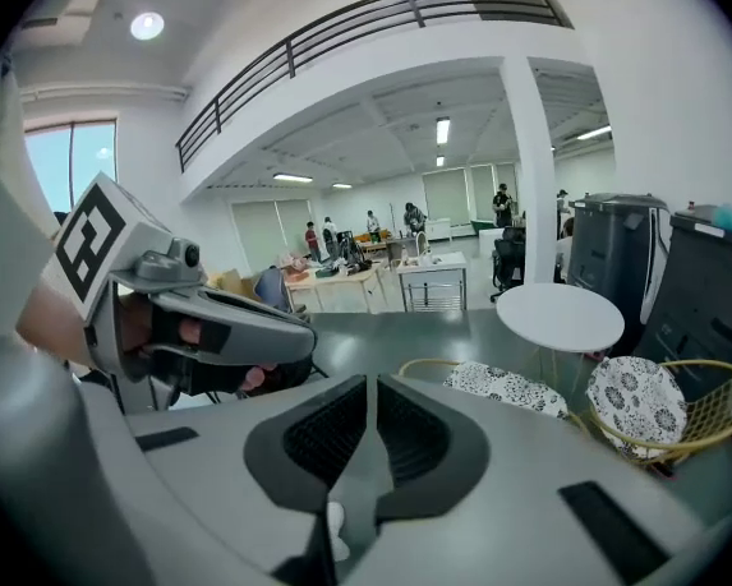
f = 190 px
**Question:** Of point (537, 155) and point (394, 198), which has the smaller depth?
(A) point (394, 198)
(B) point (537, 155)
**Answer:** B

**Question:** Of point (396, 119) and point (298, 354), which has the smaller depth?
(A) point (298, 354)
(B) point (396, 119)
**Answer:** A

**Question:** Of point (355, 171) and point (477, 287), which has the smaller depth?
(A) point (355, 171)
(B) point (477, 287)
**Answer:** B

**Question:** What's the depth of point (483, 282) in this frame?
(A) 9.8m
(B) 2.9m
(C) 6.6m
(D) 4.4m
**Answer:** B

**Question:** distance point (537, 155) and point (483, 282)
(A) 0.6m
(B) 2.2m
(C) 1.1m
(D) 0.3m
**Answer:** B

